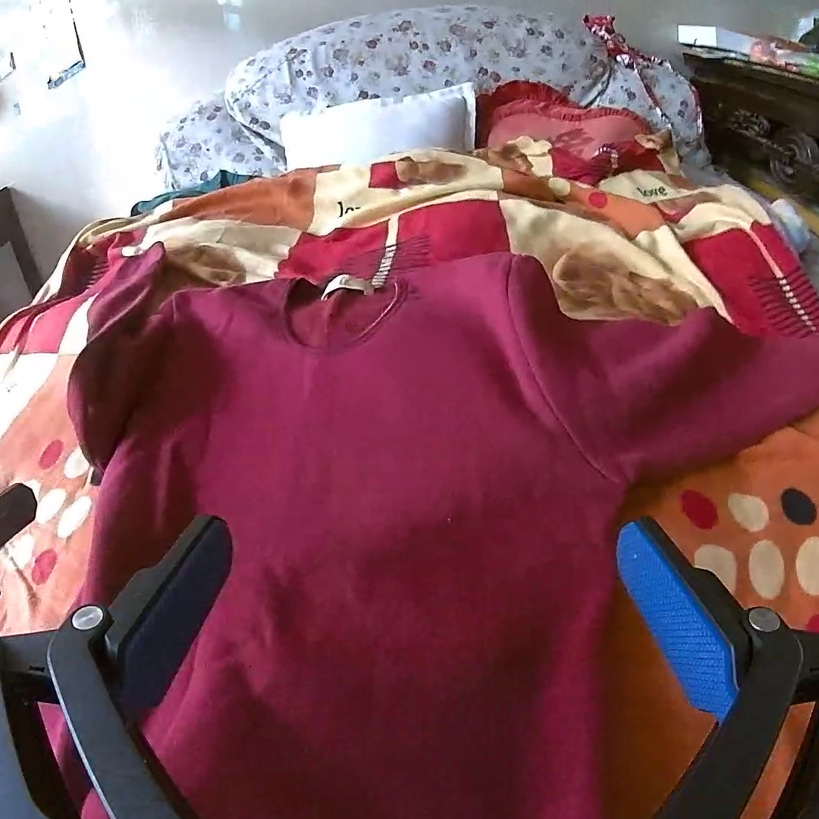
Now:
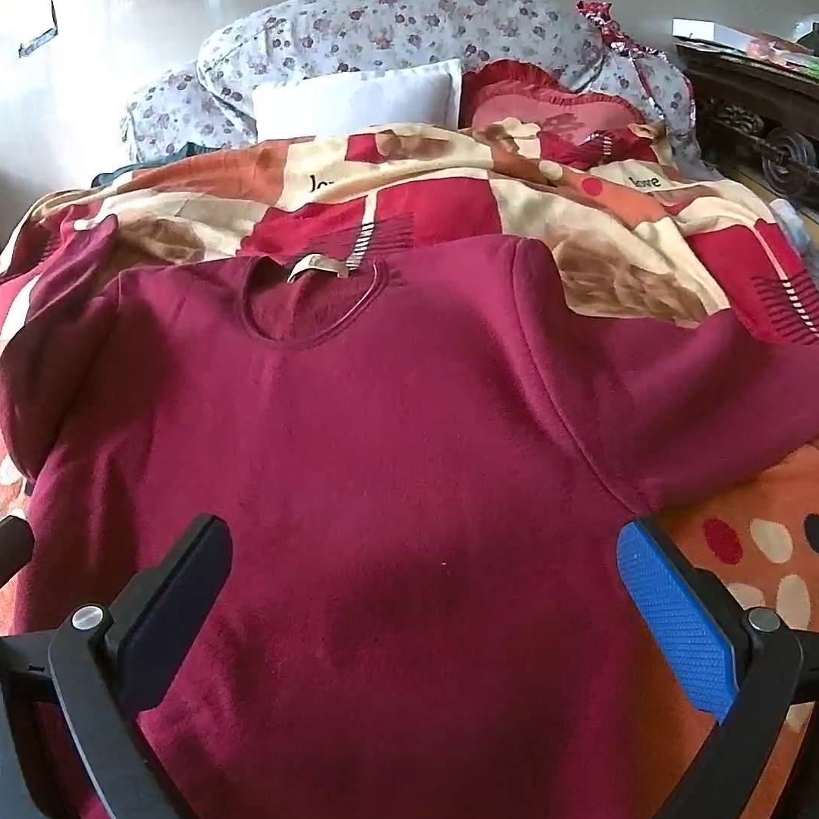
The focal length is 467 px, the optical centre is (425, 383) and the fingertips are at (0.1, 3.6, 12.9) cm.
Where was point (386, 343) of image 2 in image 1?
[405, 347]
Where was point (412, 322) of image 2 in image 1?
[428, 329]
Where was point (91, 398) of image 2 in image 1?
[153, 398]
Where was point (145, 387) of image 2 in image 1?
[201, 388]
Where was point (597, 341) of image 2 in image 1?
[584, 341]
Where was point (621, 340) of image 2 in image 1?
[605, 338]
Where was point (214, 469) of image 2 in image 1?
[262, 452]
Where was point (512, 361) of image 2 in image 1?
[509, 360]
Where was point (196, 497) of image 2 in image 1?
[249, 474]
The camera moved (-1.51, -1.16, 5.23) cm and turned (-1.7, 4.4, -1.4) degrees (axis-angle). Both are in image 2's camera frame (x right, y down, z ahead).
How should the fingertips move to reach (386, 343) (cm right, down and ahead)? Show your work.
Same point in image 1: (405, 347)
Lens distortion: small
Without the rotation = (405, 347) rotated by (1.7, -4.4, 1.4) degrees = (370, 332)
Parallax in x = 370 − 386 = -16 px
Pixels from centre = 370 − 425 = -55 px
Depth = (focal length × move right − pixels from centre × move ahead) ÷ parallax = (467 × (-1.51) − (-55) × 5.23) ÷ (-16) = (-705.17 − (-287.65)) ÷ (-16) = -417.52 ÷ (-16) = 26.1 cm
Right of the camera = (x − centre x) × depth ÷ focal length = (386 − 425) × 26.1 ÷ 467 = -2.2 cm
Down from the camera = (y − centre y) × depth ÷ focal length = (343 − 383) × 26.1 ÷ 467 = -2.2 cm
From the fingertips = (right, down, depth) − fingertips = (-2.2, -2.2, 26.1) − (0.1, 3.6, 12.9) = (-2.3, -5.8, 13.2) cm
Between the fingers? no
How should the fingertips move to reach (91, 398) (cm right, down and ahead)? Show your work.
Same point in image 1: (153, 398)
Lens distortion: too large to triangulate
Depth ≈ 25.0 cm
Right of the camera ≈ -22.0 cm
Down from the camera ≈ 1.0 cm
From the fingertips = (right, down, depth) − fingertips = (-22.0, 1.0, 25.0) − (0.1, 3.6, 12.9) = (-22.1, -2.6, 12.1) cm
Between the fingers? no
